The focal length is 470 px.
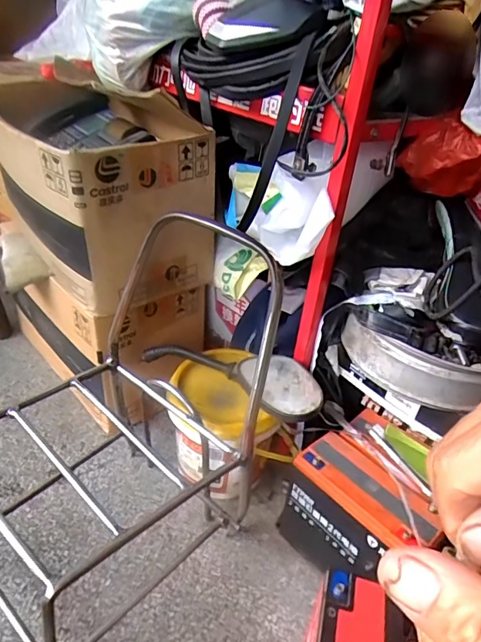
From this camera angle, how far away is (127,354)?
29.72 inches

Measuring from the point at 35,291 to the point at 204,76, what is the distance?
1.519ft

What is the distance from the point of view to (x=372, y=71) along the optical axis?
20.05 inches

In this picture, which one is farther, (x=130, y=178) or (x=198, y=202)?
(x=198, y=202)

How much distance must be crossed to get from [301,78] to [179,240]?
26.7cm

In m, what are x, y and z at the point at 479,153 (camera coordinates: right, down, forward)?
(0.301, -0.211, 0.597)

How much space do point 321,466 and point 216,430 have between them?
0.480 ft

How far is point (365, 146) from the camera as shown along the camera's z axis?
0.563m

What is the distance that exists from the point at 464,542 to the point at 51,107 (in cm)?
85.9

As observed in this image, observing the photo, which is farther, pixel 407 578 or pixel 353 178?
pixel 353 178

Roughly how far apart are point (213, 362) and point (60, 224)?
293 millimetres

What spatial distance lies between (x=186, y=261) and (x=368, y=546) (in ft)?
1.488

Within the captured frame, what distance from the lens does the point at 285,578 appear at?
64.5cm

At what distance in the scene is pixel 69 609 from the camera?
0.584 metres

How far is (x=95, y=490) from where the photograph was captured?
735 millimetres

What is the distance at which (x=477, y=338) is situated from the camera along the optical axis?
563 millimetres

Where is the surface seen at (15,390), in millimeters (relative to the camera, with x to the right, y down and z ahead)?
(-421, 129, 890)

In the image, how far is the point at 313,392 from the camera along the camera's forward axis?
2.133 feet

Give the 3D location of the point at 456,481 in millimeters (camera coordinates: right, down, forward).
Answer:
(74, 55, 162)

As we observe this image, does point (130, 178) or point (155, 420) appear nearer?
point (130, 178)

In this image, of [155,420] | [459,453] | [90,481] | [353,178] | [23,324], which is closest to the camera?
[459,453]

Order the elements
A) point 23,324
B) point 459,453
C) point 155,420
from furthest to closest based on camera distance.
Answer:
point 23,324, point 155,420, point 459,453

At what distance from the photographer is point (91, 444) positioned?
0.801 meters
